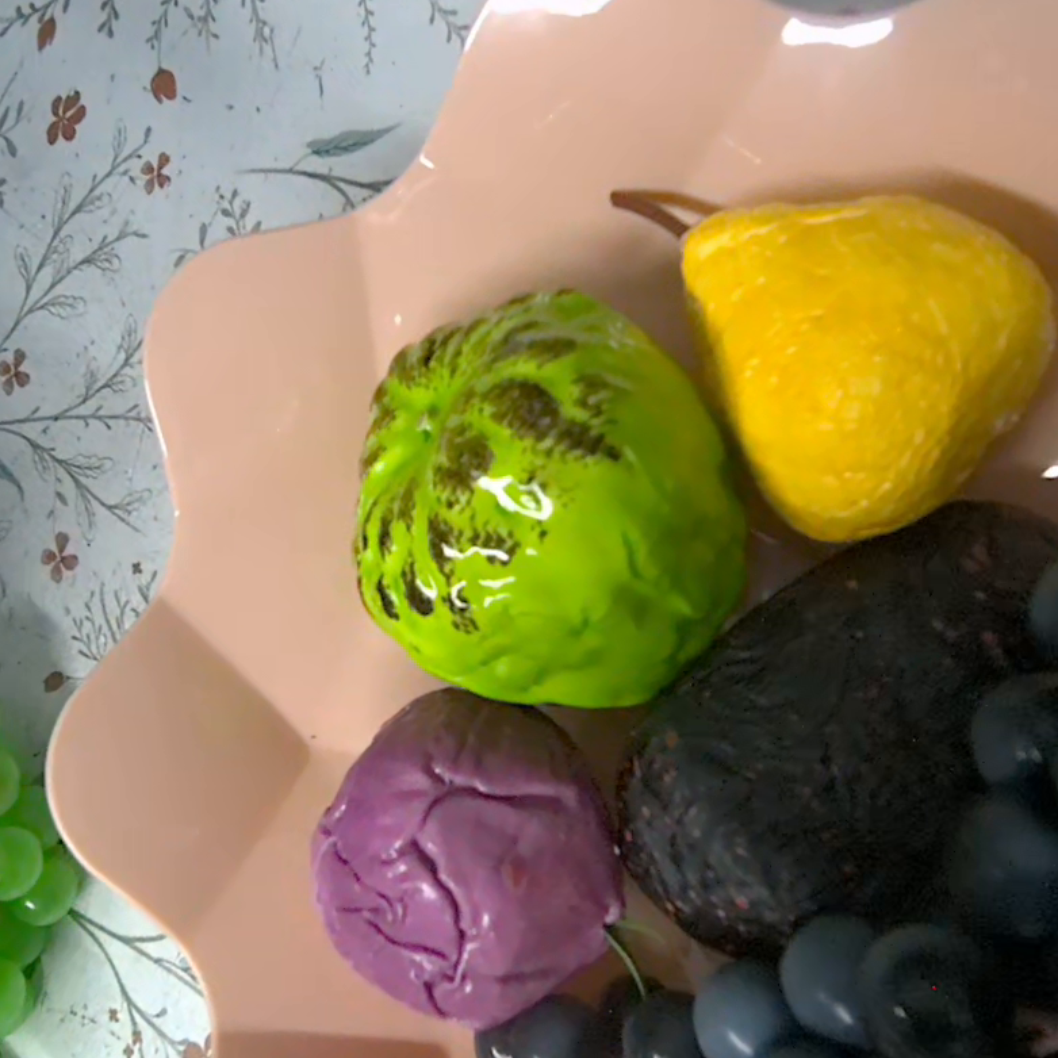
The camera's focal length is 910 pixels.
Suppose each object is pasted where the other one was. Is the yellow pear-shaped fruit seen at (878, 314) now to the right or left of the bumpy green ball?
left
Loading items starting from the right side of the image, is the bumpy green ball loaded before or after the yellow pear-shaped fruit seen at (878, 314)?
after
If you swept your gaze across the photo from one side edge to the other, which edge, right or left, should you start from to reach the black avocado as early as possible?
right
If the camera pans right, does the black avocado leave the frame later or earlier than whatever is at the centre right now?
later
